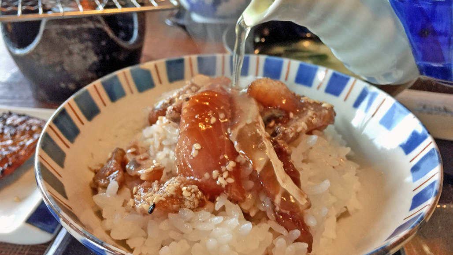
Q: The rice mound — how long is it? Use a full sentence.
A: Measured end to end, the rice mound is approximately 97 mm.
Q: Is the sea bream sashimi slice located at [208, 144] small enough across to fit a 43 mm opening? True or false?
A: True
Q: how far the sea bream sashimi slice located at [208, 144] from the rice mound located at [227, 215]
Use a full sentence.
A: The distance from the sea bream sashimi slice located at [208, 144] to the rice mound located at [227, 215] is 27 mm.
